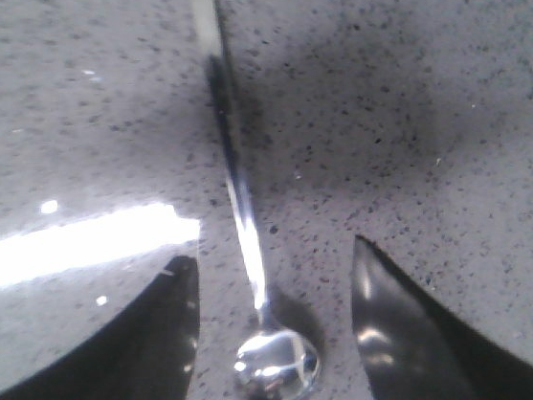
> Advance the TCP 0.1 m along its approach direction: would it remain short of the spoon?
Nope.
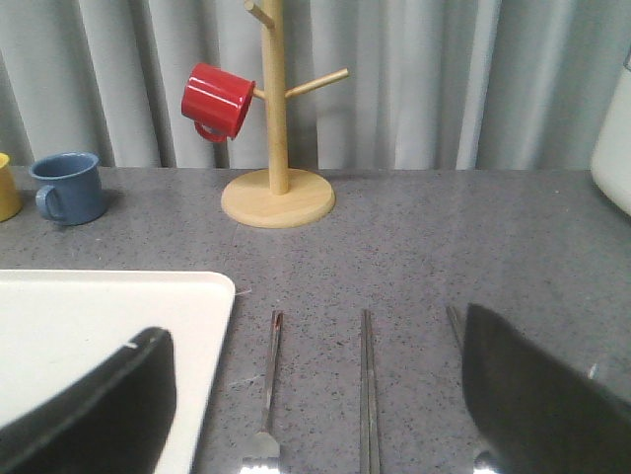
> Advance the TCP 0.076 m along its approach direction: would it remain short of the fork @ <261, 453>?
Yep.
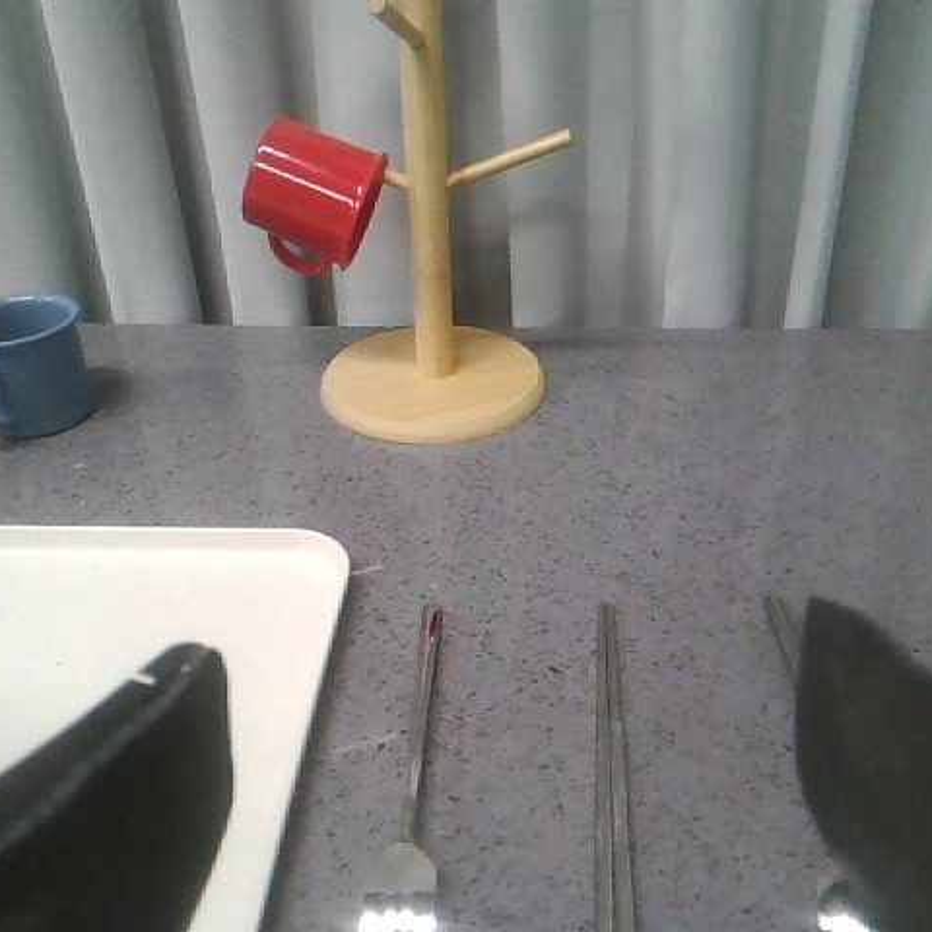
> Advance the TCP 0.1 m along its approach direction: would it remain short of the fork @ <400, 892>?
Yep.
